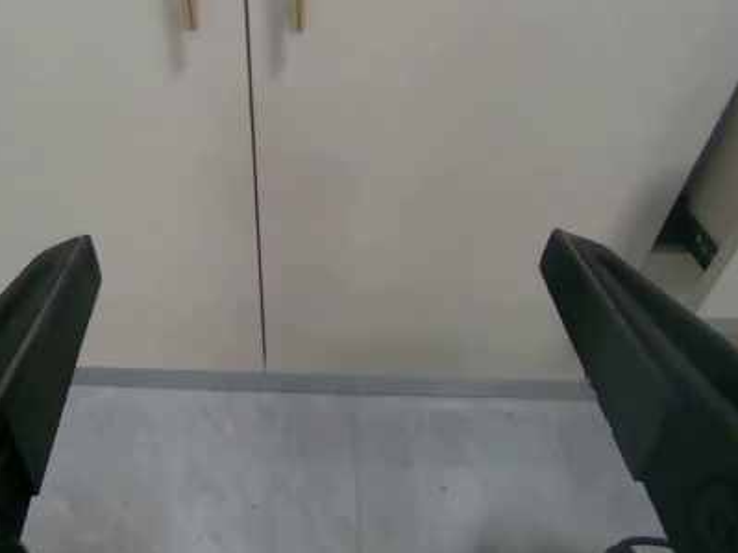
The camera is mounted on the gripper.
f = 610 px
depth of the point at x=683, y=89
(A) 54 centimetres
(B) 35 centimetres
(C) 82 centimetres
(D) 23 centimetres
A

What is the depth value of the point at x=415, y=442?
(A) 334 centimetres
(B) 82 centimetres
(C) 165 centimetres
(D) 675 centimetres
B

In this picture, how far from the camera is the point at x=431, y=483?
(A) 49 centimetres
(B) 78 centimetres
B

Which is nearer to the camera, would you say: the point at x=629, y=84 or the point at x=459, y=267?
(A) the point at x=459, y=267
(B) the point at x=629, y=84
B

